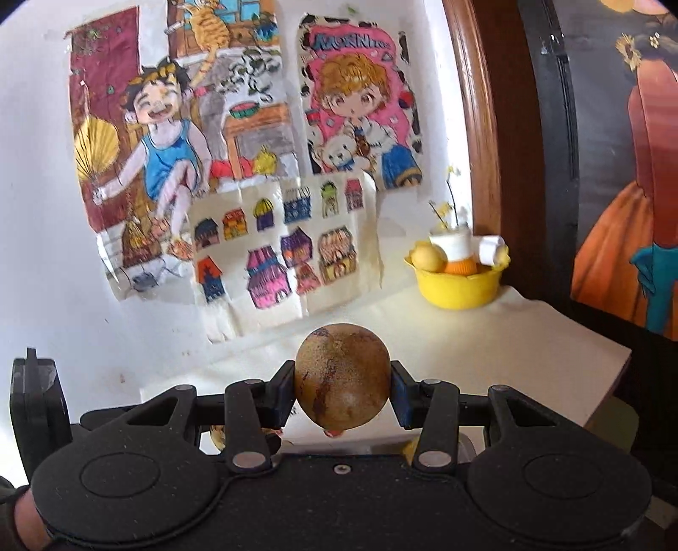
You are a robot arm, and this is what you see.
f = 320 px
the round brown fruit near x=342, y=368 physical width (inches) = 1.5
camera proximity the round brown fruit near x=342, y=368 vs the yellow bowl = round brown fruit
